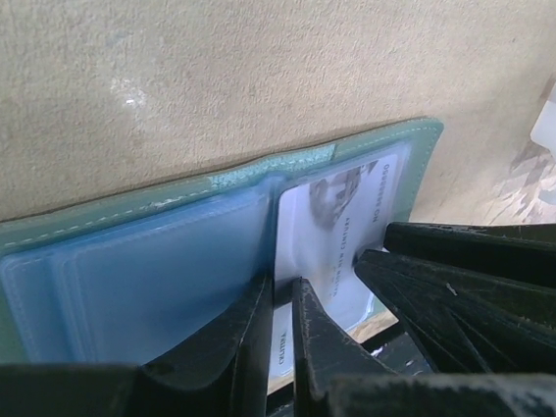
farthest of the spot at (40, 80) and the spot at (499, 229): the spot at (499, 229)
the spot at (50, 34)/the spot at (271, 277) closer to camera: the spot at (50, 34)
farther from camera (the spot at (320, 249) vs the spot at (51, 280)): the spot at (320, 249)
distance the spot at (50, 34) to the spot at (271, 277): 3.6in
distance the spot at (499, 229) to the spot at (320, 249): 2.5in
the spot at (40, 80) distance from the spot at (418, 101): 4.8in
the spot at (418, 101) distance to camera: 6.0in
